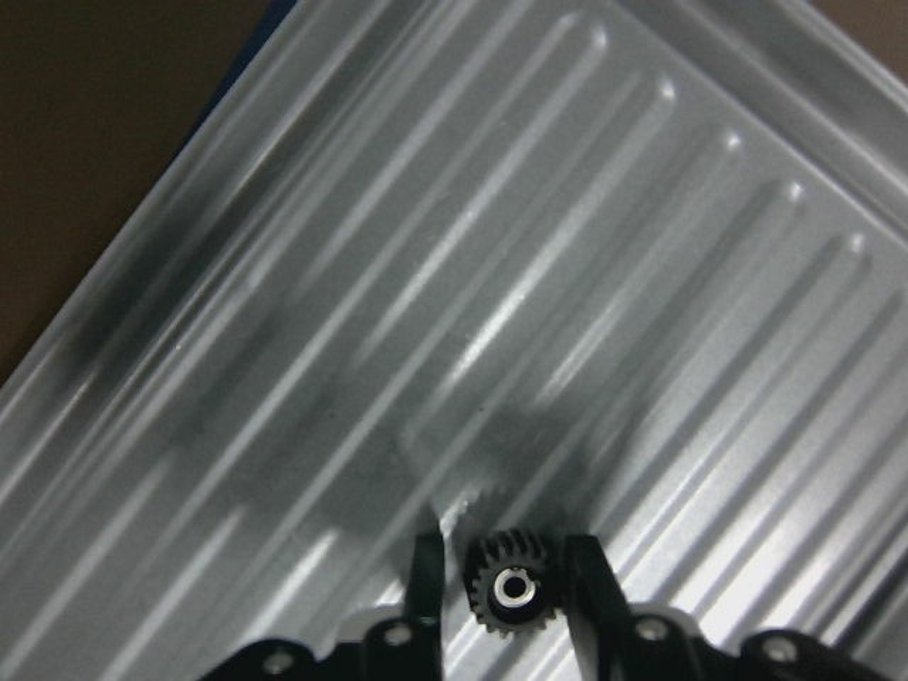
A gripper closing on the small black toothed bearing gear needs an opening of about 0.02 meters.
